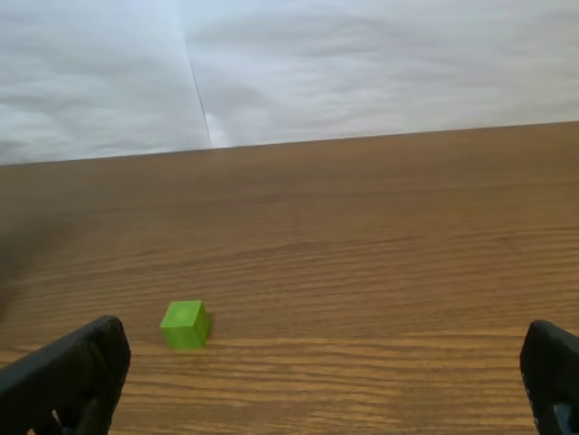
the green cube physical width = 3.6 centimeters
